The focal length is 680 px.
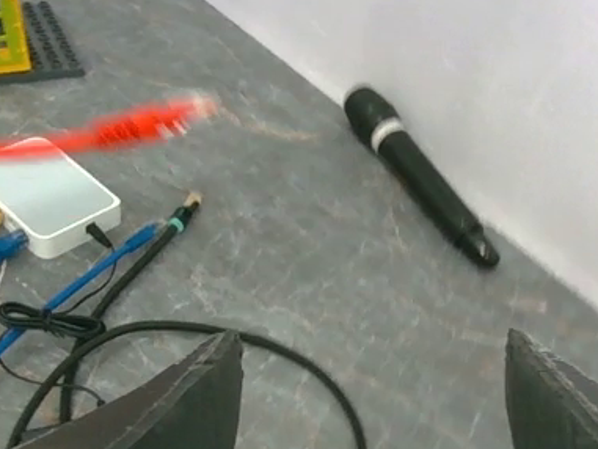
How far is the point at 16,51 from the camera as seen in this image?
25.77 inches

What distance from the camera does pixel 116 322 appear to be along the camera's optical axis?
1.596ft

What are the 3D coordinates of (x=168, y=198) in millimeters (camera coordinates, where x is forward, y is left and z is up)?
(585, 107, 21)

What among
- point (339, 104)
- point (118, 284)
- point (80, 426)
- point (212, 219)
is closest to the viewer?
point (80, 426)

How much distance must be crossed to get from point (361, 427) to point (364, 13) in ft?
1.359

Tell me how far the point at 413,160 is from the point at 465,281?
12.8cm

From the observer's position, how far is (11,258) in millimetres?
515

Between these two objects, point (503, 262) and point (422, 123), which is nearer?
point (503, 262)

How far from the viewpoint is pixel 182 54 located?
2.477ft

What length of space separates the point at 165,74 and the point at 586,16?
412 millimetres

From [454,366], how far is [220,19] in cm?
51.6

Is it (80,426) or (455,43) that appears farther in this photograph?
(455,43)

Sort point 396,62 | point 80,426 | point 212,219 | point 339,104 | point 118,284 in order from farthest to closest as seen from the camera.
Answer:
point 339,104
point 396,62
point 212,219
point 118,284
point 80,426

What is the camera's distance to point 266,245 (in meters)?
0.563

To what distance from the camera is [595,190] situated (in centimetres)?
55.3

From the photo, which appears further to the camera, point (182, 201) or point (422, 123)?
point (422, 123)

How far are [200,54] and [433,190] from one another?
0.313 metres

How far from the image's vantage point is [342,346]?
0.499 m

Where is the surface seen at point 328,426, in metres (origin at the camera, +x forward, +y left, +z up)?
(0.448, -0.020, -0.136)

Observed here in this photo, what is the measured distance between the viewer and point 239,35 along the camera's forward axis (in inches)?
31.75

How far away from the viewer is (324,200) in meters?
0.617

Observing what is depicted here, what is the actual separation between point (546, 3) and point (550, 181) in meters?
0.149

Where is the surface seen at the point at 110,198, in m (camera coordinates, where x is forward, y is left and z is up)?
(0.543, 0.143, 0.019)
